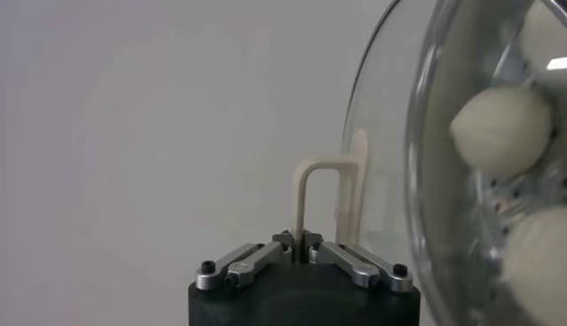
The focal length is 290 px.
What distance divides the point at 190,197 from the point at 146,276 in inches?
7.03

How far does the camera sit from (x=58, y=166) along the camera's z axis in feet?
1.618

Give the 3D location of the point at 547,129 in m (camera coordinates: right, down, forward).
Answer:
(0.179, -0.024, 0.196)

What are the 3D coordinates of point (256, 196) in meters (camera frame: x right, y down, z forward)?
(-0.046, 0.052, 0.474)

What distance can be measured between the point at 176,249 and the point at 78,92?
30.5 centimetres

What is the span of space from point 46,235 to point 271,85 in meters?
0.483

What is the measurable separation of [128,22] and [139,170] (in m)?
0.230

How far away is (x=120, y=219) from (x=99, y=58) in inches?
10.52

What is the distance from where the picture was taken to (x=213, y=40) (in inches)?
16.62

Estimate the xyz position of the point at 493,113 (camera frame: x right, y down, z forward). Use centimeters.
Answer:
(15.0, -3.6, 20.7)

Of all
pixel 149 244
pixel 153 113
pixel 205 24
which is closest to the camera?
pixel 205 24

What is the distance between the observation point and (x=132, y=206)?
503 mm

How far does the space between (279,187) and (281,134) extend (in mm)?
85

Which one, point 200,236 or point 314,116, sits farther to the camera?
point 200,236

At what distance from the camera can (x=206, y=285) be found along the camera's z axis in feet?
0.466

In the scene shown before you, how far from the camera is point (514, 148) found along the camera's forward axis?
20.3 cm

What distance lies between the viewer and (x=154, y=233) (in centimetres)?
51.0

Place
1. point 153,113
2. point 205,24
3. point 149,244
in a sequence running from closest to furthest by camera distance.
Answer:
1. point 205,24
2. point 153,113
3. point 149,244

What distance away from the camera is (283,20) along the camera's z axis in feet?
1.351

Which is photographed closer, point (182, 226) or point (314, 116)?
point (314, 116)

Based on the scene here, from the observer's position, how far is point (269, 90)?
433 mm

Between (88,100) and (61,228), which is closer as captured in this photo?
(88,100)

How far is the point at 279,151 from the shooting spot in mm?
454
